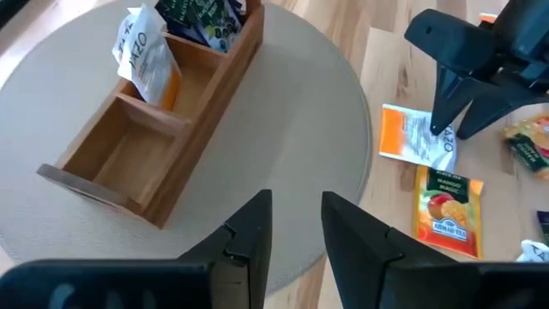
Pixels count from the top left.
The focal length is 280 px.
1. To find the white-and-orange tea packet at (408, 144) in the image after spotting the dark packet at (202, 21), should I look right or left?
[a] right [b] left
a
2. Tapping the white-and-orange tea packet at (408, 144) on its right side as the camera sees it: will that move the white-and-orange tea packet at (408, 144) away from the dark packet at (202, 21)?
[a] yes [b] no
b
3. If y increases upward from the bottom of the image, is the y of the white-and-orange tea packet at (408, 144) minus the y of the dark packet at (202, 21) positive or negative?
[a] negative [b] positive
a
